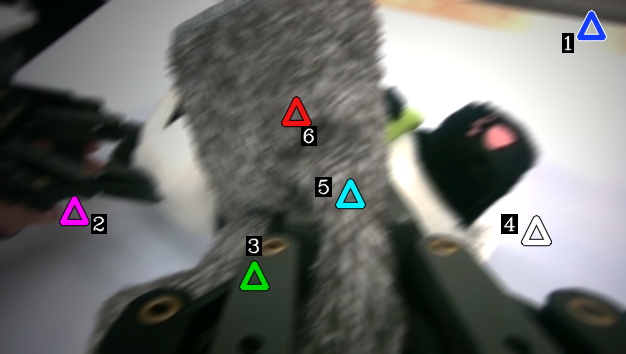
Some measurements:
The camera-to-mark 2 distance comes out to thirty centimetres.
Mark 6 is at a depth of nine centimetres.
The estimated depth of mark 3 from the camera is six centimetres.
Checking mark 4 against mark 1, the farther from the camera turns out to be mark 1.
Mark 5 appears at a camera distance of eight centimetres.
